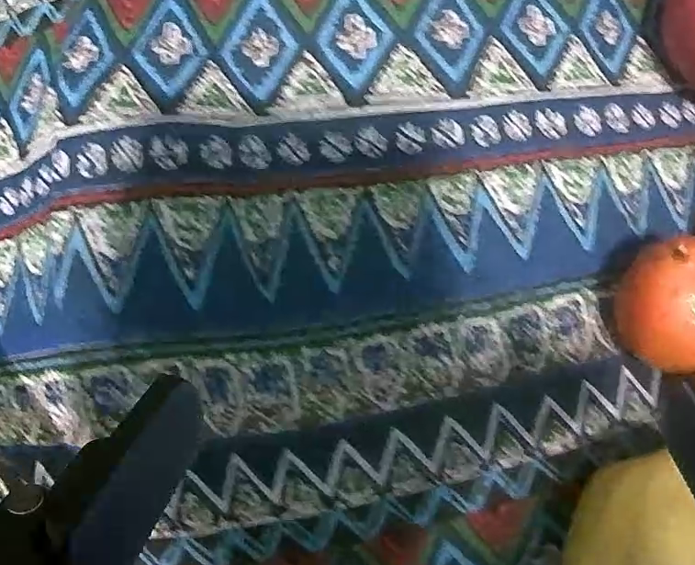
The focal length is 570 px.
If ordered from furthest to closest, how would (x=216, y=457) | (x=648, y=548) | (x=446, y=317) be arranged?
(x=446, y=317) > (x=216, y=457) > (x=648, y=548)

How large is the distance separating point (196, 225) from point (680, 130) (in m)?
0.20

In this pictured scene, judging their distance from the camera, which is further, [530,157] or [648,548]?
[530,157]

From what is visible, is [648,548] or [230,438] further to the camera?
[230,438]

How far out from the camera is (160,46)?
180 mm

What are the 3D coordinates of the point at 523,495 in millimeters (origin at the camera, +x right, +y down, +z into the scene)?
(60, 77, 183)

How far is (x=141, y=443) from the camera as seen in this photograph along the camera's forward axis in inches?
3.64

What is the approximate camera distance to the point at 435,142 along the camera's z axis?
7.74 inches

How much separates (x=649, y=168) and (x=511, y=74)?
0.07 metres

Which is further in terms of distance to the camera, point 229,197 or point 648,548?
point 229,197

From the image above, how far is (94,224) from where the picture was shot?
0.562ft

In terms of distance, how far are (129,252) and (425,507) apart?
0.13 meters

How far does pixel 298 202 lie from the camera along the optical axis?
0.19 metres

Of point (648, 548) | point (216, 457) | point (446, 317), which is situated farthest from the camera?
point (446, 317)

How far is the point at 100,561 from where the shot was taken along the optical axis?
0.247 feet

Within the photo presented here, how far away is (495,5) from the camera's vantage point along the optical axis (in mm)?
195

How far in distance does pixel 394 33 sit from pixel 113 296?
13.6 centimetres

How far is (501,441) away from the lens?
18.5 centimetres

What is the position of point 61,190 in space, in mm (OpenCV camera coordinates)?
(-97, -28, 170)

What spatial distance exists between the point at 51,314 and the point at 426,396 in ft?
0.43

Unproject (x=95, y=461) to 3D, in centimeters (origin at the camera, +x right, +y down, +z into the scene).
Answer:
(-4.3, 3.0, 8.5)

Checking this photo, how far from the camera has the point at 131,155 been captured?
0.17 metres

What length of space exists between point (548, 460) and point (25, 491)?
16.6cm
